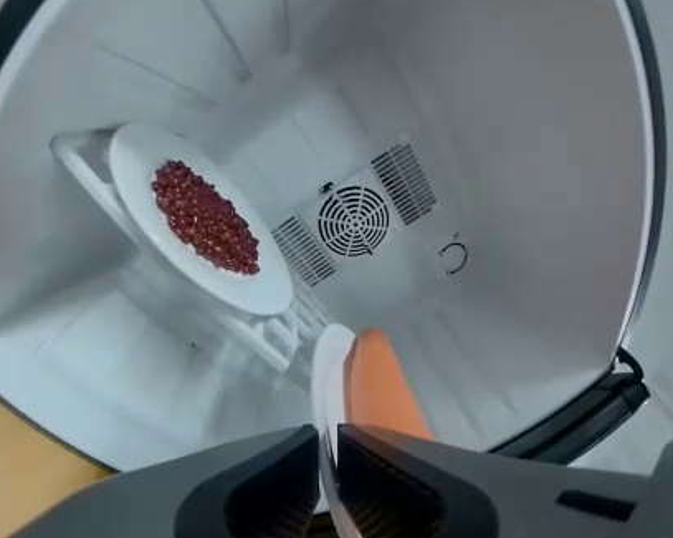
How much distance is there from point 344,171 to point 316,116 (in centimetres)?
6.1

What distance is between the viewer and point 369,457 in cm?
7.2

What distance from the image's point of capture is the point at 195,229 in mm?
118

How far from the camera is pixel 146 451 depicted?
0.15 meters

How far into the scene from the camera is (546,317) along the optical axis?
22.7 centimetres

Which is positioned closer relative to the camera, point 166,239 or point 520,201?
point 166,239

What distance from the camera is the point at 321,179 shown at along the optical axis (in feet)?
0.85

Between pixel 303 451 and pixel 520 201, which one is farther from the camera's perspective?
pixel 520 201

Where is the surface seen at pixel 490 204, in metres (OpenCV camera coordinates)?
(0.169, -0.075, 0.254)

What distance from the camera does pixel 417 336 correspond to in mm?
319

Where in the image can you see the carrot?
[379, 386]

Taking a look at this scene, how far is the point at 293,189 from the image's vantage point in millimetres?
257

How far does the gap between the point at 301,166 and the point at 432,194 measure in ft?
0.49

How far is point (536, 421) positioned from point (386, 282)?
22.9 centimetres

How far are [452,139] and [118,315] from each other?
0.40 m

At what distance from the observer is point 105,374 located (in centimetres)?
15.9

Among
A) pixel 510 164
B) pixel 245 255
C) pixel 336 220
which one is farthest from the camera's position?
pixel 336 220

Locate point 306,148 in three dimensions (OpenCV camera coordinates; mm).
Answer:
(-29, -121, 241)
